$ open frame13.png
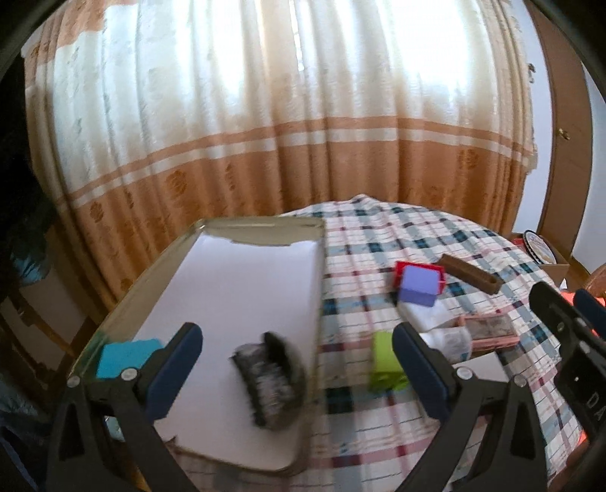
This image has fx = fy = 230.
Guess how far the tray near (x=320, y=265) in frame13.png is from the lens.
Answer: ~28.2cm
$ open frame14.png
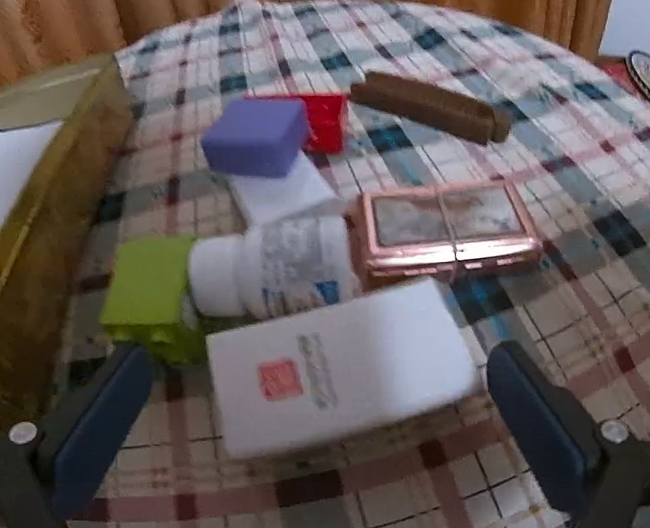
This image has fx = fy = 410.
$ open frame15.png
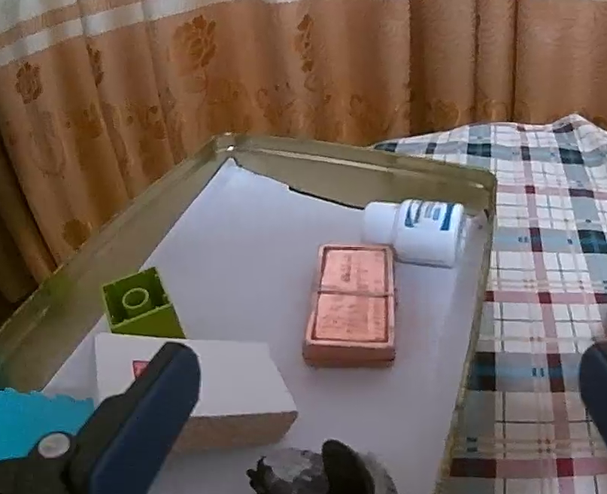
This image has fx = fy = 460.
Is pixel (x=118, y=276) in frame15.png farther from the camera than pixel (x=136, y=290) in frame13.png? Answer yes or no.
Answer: yes
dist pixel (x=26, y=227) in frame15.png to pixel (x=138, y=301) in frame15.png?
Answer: ~98.6cm
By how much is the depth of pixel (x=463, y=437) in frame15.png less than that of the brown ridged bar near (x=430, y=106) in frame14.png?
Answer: 3.2cm
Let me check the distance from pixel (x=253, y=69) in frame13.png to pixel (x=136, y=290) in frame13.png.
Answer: ~55.0cm
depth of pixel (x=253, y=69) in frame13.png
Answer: ~42.3cm
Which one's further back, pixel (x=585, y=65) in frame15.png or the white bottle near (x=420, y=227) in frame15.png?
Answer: pixel (x=585, y=65) in frame15.png
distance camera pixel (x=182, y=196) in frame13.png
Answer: ~63.3cm
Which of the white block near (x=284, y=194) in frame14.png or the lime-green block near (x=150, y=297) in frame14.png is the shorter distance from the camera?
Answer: the lime-green block
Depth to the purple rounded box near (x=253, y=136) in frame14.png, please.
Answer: ~16.5cm
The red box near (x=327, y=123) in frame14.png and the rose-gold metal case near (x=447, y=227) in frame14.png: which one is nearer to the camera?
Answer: the rose-gold metal case
